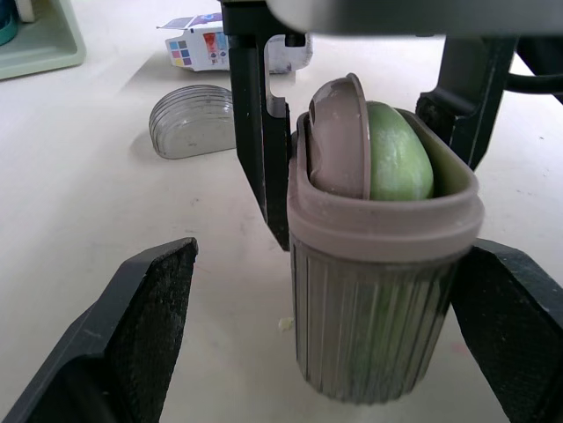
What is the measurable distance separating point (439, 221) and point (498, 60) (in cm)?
4.8

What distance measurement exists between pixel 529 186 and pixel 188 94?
0.214 m

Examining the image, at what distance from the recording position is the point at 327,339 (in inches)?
3.39

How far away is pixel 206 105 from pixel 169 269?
0.547 feet

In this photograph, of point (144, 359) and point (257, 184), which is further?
point (257, 184)

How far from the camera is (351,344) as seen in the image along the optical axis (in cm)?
8.3

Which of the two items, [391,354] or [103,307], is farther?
[391,354]

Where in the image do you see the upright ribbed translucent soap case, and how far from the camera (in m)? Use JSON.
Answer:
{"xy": [378, 300], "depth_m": 0.074}

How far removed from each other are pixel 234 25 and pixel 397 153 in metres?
0.050

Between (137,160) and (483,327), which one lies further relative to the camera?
(137,160)

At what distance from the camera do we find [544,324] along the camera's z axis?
60 millimetres

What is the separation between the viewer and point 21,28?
1.202 feet

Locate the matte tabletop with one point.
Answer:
(106, 203)

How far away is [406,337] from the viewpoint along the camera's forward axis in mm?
82

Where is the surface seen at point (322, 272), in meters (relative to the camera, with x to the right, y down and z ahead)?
(0.007, 0.012, 0.073)

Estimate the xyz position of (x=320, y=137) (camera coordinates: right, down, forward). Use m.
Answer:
(0.007, -0.017, 0.077)

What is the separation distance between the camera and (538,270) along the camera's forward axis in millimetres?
68

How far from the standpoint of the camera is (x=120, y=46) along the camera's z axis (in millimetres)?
357

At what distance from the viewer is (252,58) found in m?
0.088
